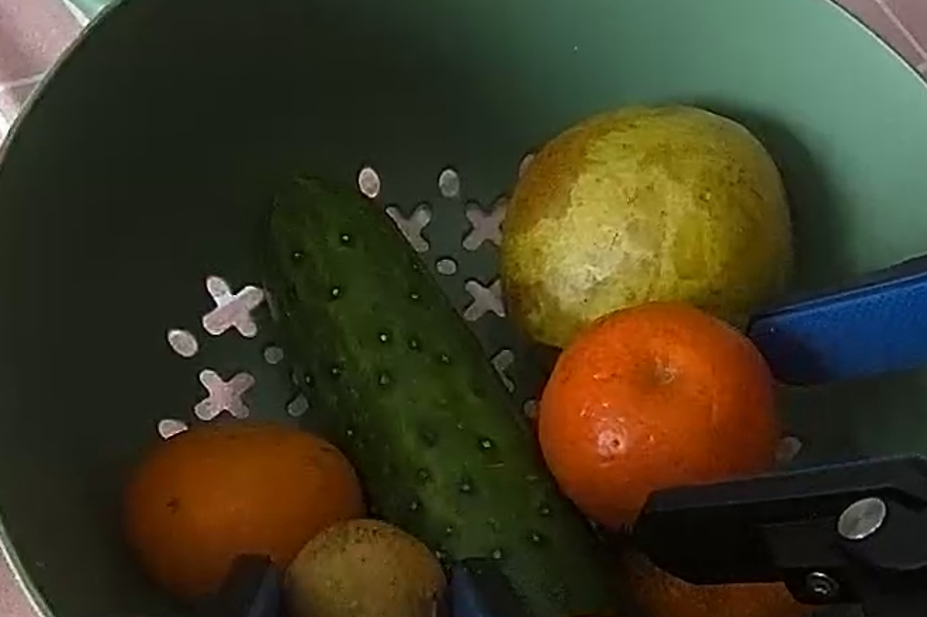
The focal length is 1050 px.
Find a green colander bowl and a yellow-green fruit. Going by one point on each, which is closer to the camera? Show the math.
Green colander bowl: at (400, 41), depth ~ 23.3 cm
Yellow-green fruit: at (650, 205), depth ~ 19.8 cm
Compare the depths: 19.8 < 23.3
Closer: yellow-green fruit
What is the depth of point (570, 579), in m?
0.173
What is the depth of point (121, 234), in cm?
20.4
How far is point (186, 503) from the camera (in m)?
0.178
